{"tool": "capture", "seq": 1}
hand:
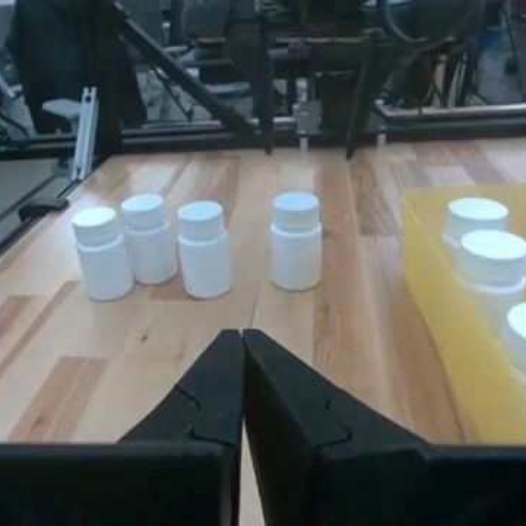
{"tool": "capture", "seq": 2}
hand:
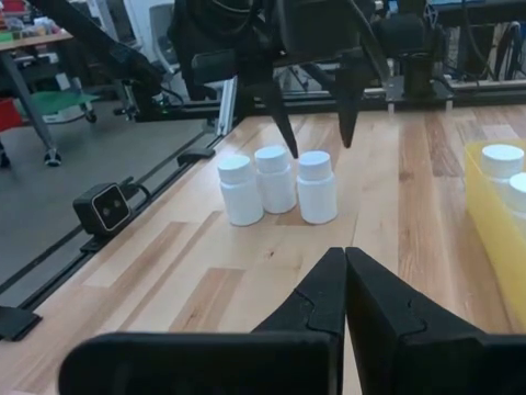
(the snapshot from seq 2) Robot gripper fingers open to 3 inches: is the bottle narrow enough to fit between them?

Yes.

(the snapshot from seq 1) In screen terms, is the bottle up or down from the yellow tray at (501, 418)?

Up.

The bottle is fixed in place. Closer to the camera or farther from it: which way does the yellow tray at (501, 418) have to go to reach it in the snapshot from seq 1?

Farther.

